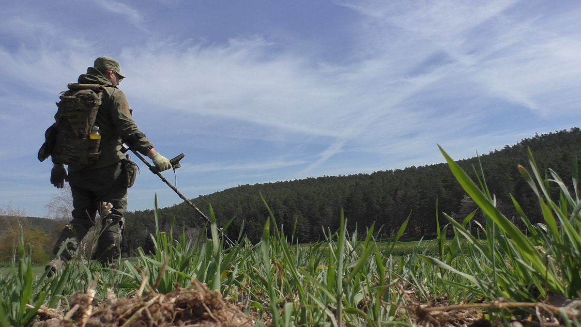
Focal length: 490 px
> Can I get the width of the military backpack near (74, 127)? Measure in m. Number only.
0.367
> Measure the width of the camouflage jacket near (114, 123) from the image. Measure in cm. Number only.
63.9
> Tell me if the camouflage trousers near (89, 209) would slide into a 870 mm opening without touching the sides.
Yes
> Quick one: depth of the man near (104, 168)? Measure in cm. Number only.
394.9
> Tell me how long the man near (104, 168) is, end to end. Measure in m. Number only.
1.580
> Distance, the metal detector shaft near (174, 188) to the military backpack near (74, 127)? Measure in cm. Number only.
88.5
